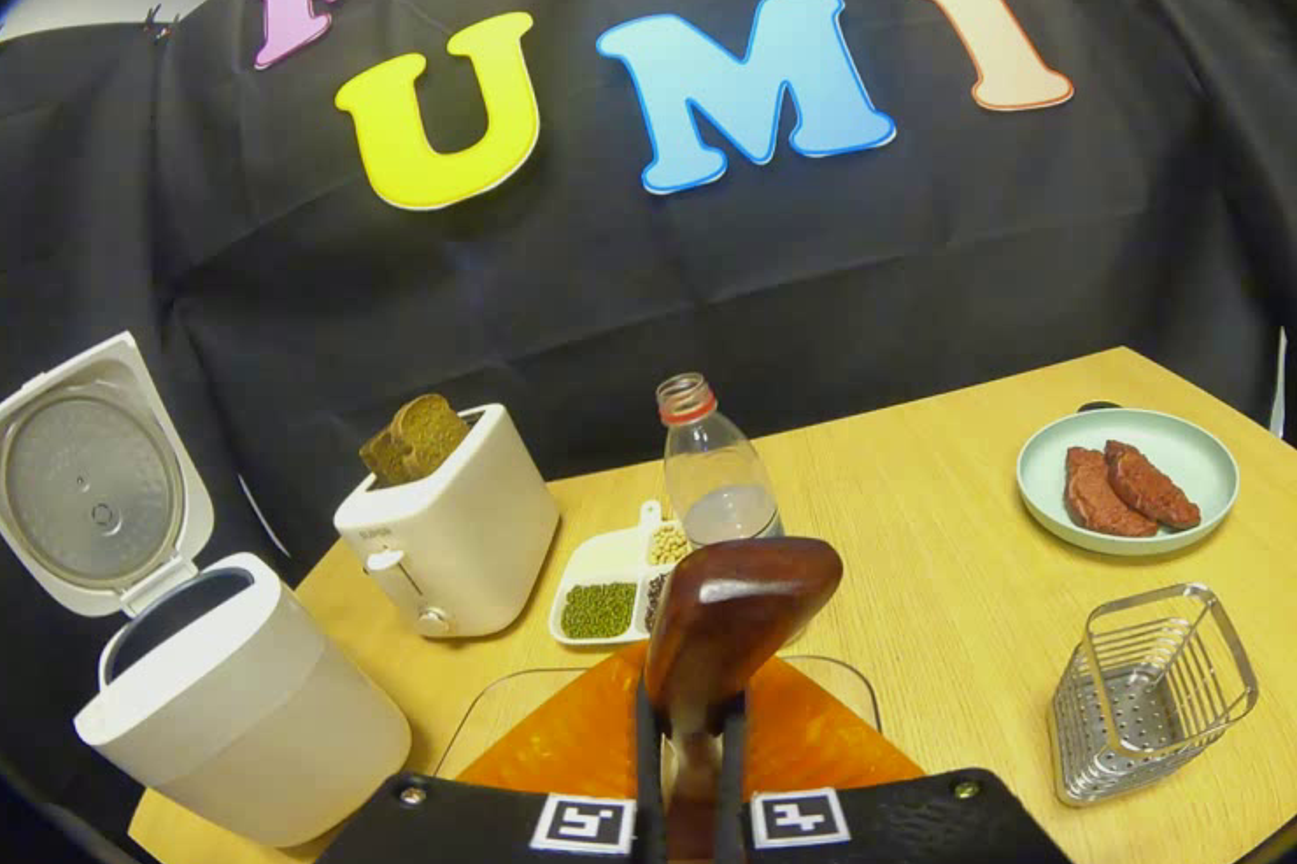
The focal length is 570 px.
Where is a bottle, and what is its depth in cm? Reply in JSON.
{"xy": [715, 472], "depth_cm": 33.2}
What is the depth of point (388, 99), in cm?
65.4
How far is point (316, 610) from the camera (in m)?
0.59
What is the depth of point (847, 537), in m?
0.48
